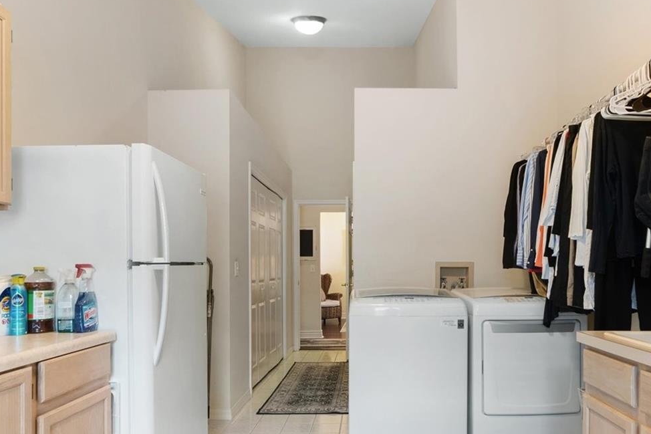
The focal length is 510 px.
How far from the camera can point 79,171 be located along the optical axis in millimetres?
2211

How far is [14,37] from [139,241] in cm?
120

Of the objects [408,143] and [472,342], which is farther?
[408,143]

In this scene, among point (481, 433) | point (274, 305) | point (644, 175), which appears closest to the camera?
point (644, 175)

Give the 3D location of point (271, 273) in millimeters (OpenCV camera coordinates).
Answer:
(-574, 632, 5640)

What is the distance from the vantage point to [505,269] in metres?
3.63

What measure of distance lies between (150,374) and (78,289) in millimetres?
442

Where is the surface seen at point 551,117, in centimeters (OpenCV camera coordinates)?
(172, -74, 382)

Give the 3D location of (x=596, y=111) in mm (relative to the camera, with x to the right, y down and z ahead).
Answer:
(1296, -500, 2393)

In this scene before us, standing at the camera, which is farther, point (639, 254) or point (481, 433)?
point (481, 433)

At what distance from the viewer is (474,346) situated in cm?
280

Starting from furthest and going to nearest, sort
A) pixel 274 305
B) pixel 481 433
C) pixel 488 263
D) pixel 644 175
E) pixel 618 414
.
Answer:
1. pixel 274 305
2. pixel 488 263
3. pixel 481 433
4. pixel 644 175
5. pixel 618 414

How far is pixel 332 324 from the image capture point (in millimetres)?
9386

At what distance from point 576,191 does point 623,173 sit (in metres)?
0.21

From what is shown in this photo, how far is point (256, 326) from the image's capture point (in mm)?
4838

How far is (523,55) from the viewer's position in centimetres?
388

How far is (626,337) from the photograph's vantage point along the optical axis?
163cm

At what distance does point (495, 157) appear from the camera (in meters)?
3.85

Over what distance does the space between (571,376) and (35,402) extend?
2.60 m

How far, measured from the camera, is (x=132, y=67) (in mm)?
3717

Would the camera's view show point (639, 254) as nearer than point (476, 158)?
Yes

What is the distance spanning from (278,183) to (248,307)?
1.63 m

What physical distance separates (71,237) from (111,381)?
61 centimetres
